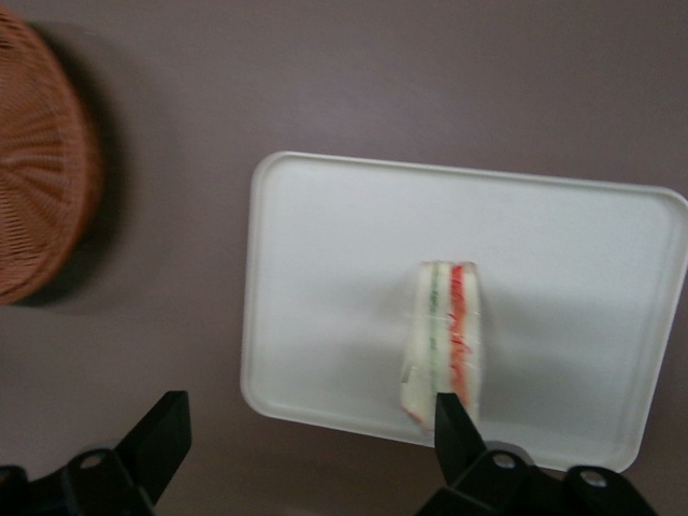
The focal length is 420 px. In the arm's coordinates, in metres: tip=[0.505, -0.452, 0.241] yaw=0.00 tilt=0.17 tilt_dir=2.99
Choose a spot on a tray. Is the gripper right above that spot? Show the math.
Tray: pixel (324, 270)
Where the gripper would land: (374, 283)
Gap right in the image: about -0.049 m
Gap up in the image: about 0.012 m
Image right, in the arm's axes = (cos(yaw), sin(yaw)) = (cos(0.00), sin(0.00)) = (1.000, 0.000)
Image up, in the arm's axes = (-sin(yaw), cos(yaw)) = (0.000, 1.000)
Move = gap right * image right + gap up * image up = -0.049 * (1.000, 0.000) + 0.012 * (0.000, 1.000) = (-0.049, 0.012) m
New position = tip + move = (0.505, -0.452) + (-0.049, 0.012) = (0.456, -0.440) m
Length of the move = sqrt((-0.049)^2 + 0.012^2) = 0.050 m
Lined up (within 0.02 m)? 0.050 >= 0.02, so no
